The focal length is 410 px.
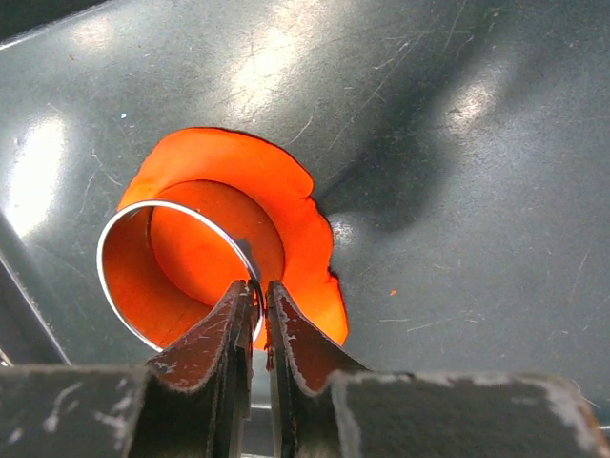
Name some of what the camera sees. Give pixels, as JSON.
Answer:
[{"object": "metal ring", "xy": [124, 278]}]

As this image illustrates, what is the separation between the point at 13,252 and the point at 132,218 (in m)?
0.108

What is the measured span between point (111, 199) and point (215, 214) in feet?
0.227

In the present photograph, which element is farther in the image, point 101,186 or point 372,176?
point 101,186

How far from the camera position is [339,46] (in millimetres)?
134

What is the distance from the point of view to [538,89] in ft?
0.426

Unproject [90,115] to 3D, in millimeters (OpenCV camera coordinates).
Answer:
(-91, -48, 166)

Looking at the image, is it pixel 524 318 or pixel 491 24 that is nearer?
pixel 491 24

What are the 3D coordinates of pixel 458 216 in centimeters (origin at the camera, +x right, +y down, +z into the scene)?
(5.5, -0.5, 15.5)

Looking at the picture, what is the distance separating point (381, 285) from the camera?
0.176 metres

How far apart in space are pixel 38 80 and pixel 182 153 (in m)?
0.070

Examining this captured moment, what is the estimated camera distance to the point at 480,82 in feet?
0.432

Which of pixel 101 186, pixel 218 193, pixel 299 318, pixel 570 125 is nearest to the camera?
pixel 299 318

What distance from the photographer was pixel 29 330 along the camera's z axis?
246 mm

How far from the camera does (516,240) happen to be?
0.508ft

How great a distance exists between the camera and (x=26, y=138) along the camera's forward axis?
178mm

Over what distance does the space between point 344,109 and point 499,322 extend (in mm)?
107

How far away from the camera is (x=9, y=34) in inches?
6.02
